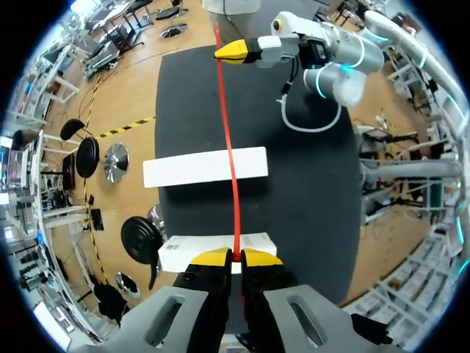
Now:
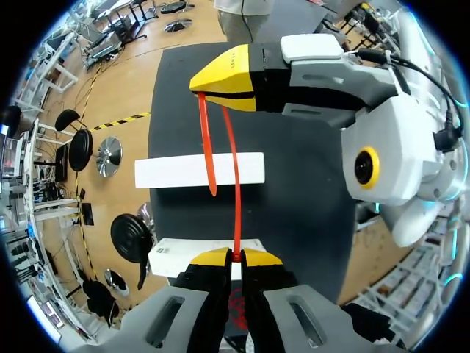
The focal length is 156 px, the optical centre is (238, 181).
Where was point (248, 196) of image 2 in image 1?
[254, 190]
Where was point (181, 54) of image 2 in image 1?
[180, 58]
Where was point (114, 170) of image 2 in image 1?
[122, 175]
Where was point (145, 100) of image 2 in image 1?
[148, 106]
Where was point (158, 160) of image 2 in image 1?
[166, 160]
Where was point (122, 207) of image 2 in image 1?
[131, 210]
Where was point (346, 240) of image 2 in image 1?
[353, 232]
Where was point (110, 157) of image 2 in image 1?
[117, 162]
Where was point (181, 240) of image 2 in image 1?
[190, 237]
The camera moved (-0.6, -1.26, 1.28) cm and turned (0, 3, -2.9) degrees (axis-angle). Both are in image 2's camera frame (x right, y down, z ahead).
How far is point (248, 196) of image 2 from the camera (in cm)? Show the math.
In image 1: (254, 190)
Lens distortion: small
Corrected for the turn = (254, 190) rotated by (0, -3, 2.9) degrees = (245, 191)
Parallax in y = 191 - 196 = -5 px, too small to triangulate
Depth ~ 41.8 cm
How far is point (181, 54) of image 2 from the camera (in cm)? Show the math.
In image 1: (180, 58)
Lens distortion: too large to triangulate
Depth ~ 39.1 cm
